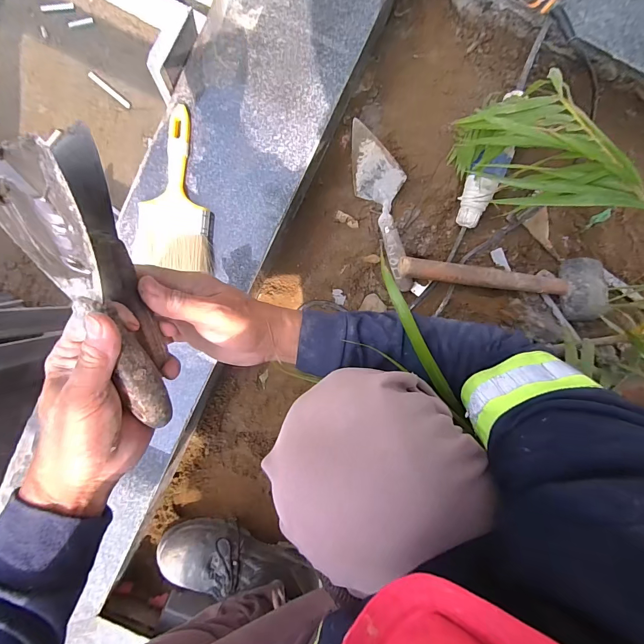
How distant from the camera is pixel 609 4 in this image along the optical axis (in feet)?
1.64

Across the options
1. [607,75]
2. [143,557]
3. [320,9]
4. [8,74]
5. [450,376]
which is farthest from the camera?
[8,74]

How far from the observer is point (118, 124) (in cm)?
149.2

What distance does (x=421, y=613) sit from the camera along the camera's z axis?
0.17m

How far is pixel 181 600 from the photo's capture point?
2.099ft

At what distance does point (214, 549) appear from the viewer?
610mm

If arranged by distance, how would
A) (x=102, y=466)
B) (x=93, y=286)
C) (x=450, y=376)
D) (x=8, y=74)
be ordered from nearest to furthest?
(x=93, y=286) < (x=102, y=466) < (x=450, y=376) < (x=8, y=74)

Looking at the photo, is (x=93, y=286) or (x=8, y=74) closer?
(x=93, y=286)

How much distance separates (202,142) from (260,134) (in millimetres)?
84

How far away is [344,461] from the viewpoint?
198mm

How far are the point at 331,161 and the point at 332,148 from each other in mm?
21

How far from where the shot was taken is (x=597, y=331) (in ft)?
1.86

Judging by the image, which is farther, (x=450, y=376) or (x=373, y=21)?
(x=373, y=21)

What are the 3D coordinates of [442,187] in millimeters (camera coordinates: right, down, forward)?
(206, -231, 597)

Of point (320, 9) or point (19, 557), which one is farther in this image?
point (320, 9)

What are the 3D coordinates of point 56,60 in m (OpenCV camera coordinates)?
(-1.122, -1.107, 1.452)

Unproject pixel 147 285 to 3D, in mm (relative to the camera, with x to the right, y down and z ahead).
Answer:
(-127, -27, 254)

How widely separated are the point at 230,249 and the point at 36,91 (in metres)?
1.68

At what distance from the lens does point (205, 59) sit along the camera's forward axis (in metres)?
0.49

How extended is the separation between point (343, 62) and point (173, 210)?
31.7cm

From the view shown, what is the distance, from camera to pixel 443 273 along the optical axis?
1.827 feet

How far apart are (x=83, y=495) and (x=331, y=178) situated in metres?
0.56

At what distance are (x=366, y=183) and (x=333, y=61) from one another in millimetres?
173
